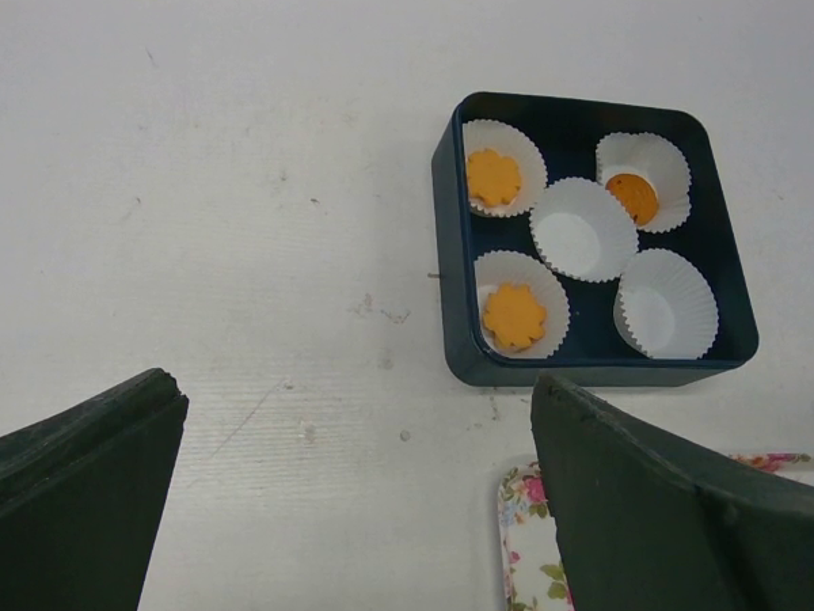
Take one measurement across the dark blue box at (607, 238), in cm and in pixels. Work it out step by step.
Physical span ~ 19.6 cm
Endpoints: (437, 238), (733, 238)
Span in the image = 733 - 437 = 296 px
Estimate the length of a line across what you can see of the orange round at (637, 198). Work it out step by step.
Physical span ~ 4.1 cm
Endpoints: (618, 175), (653, 217)
Span in the image = sqrt((653 - 618)**2 + (217 - 175)**2) = 55 px
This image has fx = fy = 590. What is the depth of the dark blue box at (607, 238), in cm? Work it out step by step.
Depth = focal length * physical span / span in the image = 590 * 19.6 / 296 = 39.1 cm
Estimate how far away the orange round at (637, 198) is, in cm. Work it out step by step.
Depth = focal length * physical span / span in the image = 590 * 4.1 / 55 = 44.0 cm
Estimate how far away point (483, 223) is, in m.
0.414
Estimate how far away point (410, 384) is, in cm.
37.4
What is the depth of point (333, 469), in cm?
35.0
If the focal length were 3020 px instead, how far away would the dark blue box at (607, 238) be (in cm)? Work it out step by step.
Depth = focal length * physical span / span in the image = 3020 * 19.6 / 296 = 200.0 cm
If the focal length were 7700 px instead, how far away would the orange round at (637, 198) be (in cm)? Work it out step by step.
Depth = focal length * physical span / span in the image = 7700 * 4.1 / 55 = 574.0 cm
